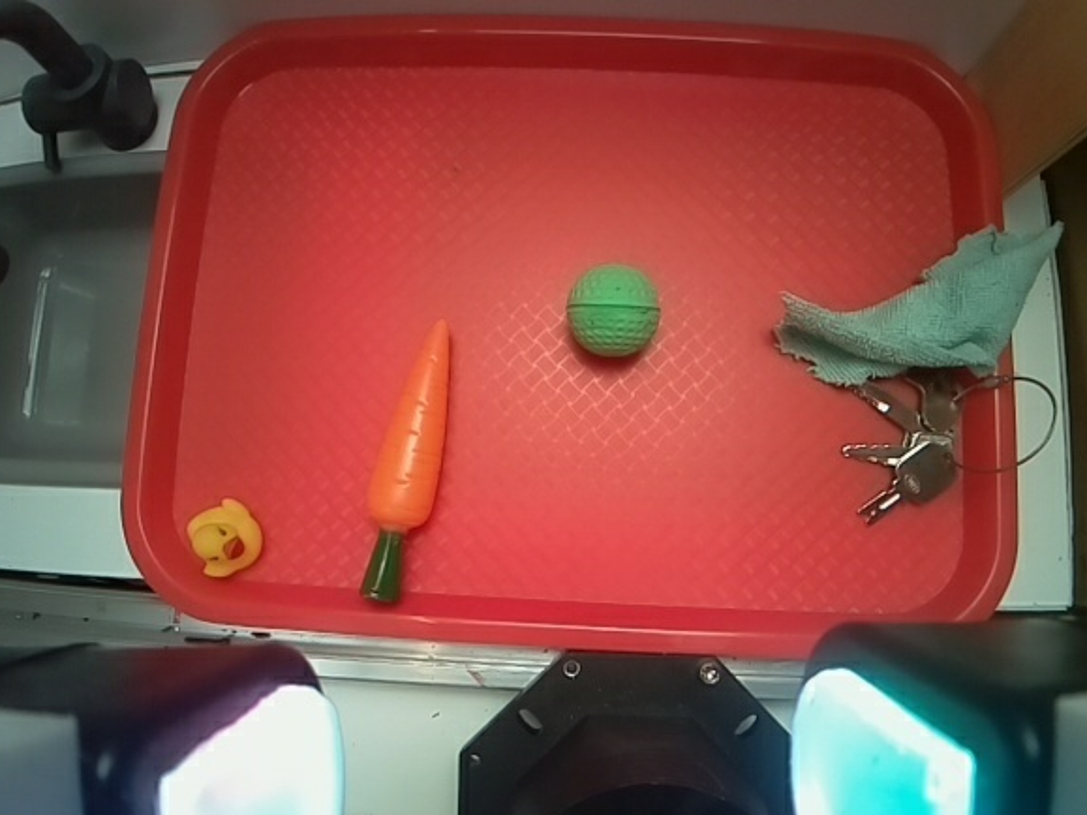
Ignore everything else; how wide is the yellow duck in m? Leave out the unit.
=> 0.032
need width of the green ball
Measure in m. Leave out the unit.
=> 0.042
What's the depth of the rag in this frame in m? Leave out the unit.
=> 0.277
What's the z-distance of the toy carrot from the camera in m? Leave out the unit.
=> 0.281
I'm wondering how far the rag at pixel (922, 310) is from the red tray at pixel (537, 611). Measure in m. Leave out the unit.
=> 0.225
Tell me the distance from the camera to the yellow duck. Measure in m. Leave out the unit.
=> 0.285
